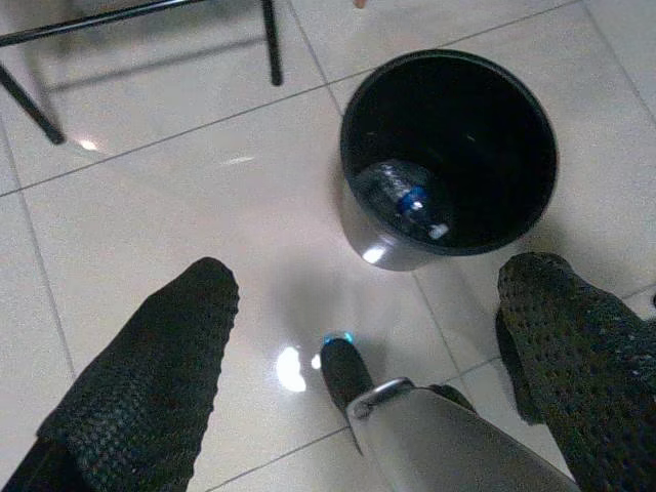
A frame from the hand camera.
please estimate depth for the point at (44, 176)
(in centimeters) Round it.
68 centimetres

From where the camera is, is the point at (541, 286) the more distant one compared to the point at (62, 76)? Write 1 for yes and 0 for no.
0

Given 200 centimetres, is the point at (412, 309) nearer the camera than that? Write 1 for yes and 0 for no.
1

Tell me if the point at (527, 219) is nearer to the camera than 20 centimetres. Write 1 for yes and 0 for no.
0

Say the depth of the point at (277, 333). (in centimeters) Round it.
65 centimetres

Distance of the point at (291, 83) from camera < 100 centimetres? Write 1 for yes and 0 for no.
1

